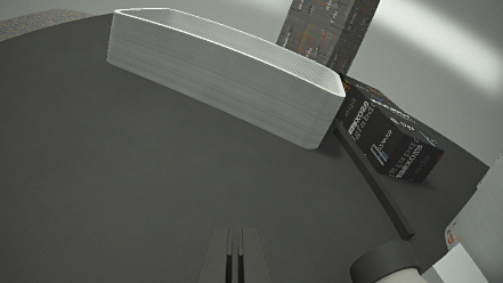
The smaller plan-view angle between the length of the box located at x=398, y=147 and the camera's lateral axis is 82°.
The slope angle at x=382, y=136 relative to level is 90°.
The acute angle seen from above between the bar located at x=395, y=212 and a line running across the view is 80°.
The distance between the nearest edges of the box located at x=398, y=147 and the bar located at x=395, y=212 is 1.7 centimetres.
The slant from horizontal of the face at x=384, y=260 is 46°.
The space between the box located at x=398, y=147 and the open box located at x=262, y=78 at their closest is 2.8 centimetres.
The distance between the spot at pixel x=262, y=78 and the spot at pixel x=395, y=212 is 14.3 centimetres.
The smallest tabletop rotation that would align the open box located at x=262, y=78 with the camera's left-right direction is 15°.
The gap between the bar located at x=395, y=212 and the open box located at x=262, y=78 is 1.6 centimetres.
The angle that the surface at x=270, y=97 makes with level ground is 90°.
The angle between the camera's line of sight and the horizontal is 29°.
